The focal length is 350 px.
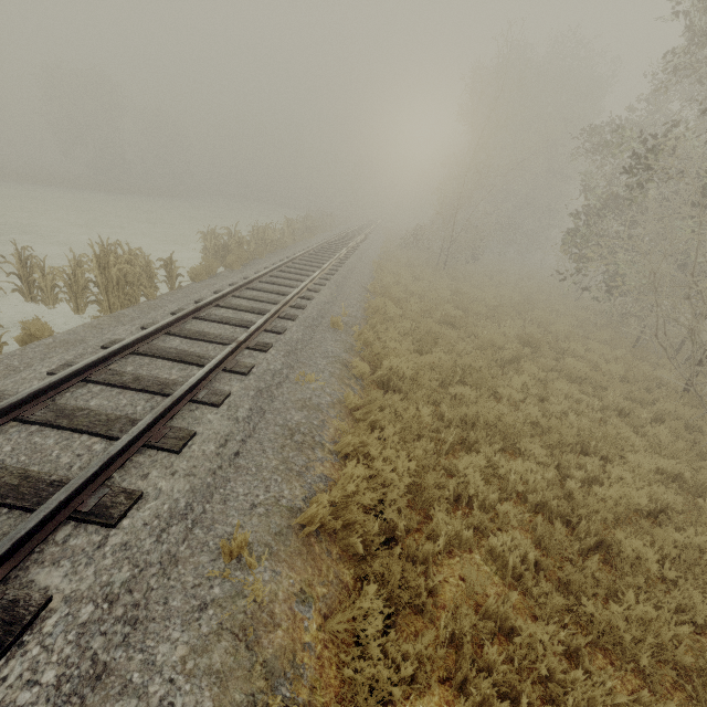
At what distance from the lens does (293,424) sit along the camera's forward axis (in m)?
5.04

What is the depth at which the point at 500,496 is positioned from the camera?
4.88m

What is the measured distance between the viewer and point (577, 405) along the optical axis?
7605mm

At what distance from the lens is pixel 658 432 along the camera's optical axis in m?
6.37

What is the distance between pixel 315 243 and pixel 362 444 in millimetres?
18236

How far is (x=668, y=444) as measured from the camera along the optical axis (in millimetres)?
6398

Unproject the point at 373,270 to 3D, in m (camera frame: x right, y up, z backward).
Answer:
(1.06, 4.32, -18.31)

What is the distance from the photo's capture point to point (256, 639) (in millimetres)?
2674

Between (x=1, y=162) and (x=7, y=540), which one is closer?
(x=7, y=540)

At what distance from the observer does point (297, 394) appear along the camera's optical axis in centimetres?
580

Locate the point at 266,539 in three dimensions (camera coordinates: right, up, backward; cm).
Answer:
(-83, -178, -338)

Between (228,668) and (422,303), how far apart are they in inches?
477

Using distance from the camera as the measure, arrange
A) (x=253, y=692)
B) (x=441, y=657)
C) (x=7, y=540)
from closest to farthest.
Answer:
(x=253, y=692), (x=7, y=540), (x=441, y=657)

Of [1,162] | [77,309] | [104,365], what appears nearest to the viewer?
[104,365]

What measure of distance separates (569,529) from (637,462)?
2012mm

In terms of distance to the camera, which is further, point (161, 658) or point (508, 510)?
point (508, 510)

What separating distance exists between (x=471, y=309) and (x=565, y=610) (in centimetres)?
1076

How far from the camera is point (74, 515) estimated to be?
3068 millimetres

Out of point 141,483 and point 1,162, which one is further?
point 1,162

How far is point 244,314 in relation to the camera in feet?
27.7

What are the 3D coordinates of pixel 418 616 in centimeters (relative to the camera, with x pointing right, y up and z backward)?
(63, -258, -346)

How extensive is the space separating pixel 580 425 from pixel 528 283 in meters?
18.0
